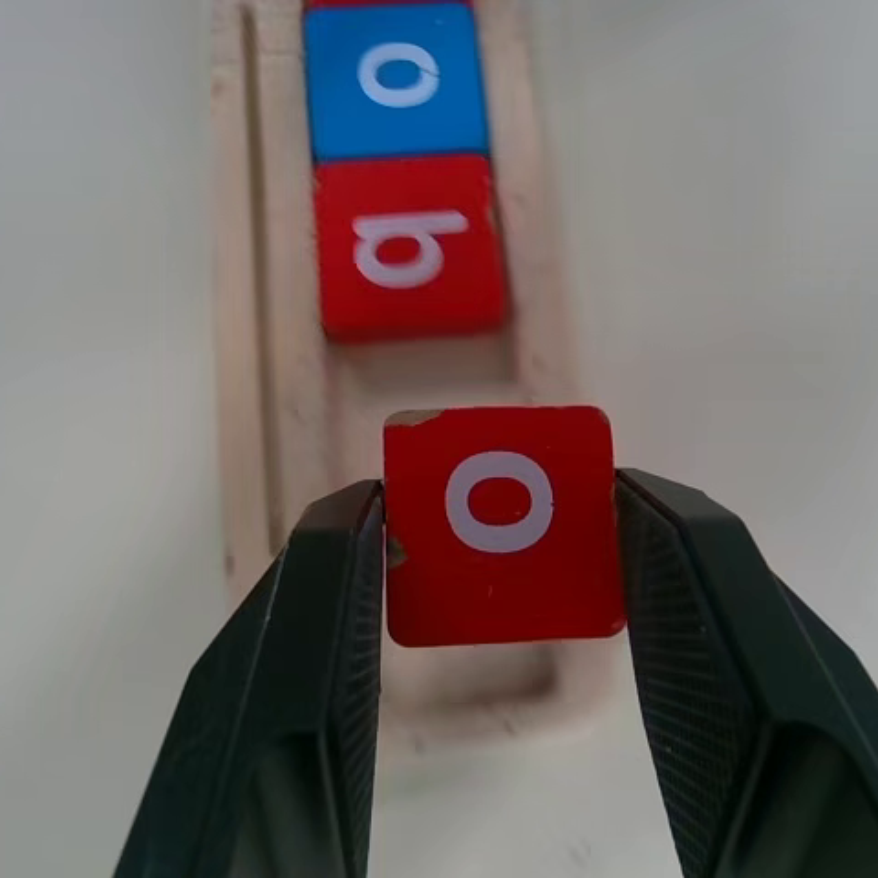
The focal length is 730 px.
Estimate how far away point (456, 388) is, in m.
0.12
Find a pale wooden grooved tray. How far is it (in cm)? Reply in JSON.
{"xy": [304, 403], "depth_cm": 11.9}
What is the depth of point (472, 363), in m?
0.12
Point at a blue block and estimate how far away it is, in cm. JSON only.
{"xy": [394, 72], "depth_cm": 12.7}
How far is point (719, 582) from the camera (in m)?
0.07
